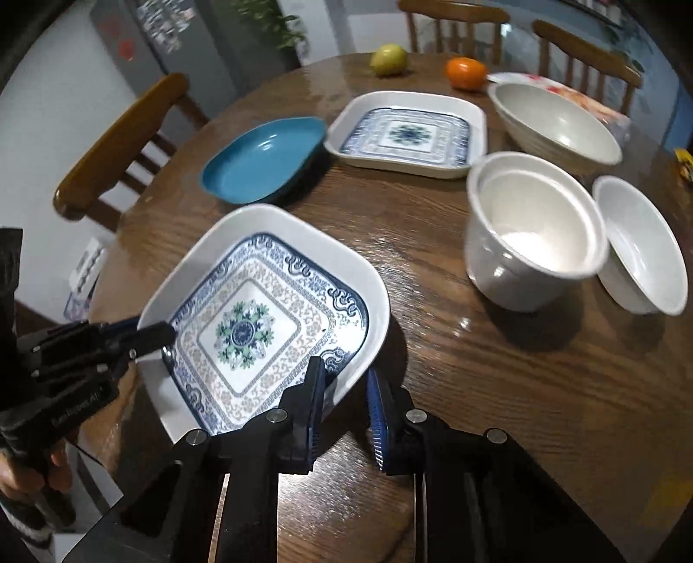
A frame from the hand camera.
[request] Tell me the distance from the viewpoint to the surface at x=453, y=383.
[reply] 143 mm
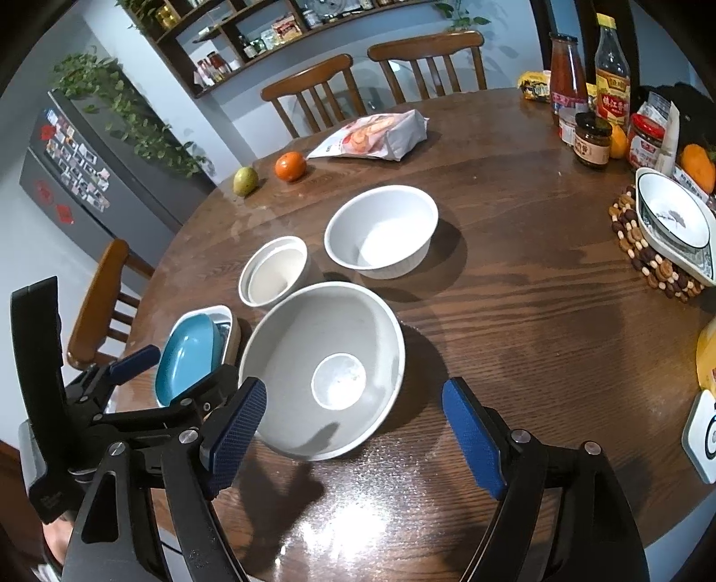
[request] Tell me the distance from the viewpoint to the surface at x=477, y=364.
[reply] 205 mm
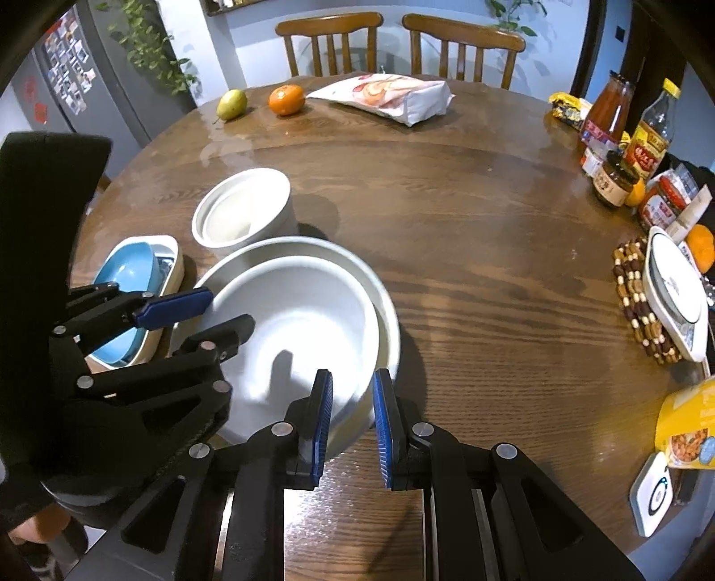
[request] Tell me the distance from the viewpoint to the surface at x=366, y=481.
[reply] 156 mm
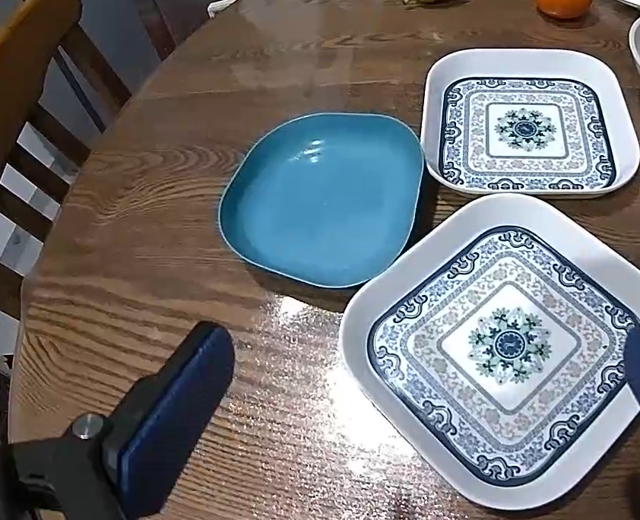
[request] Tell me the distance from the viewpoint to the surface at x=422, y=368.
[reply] 235 mm
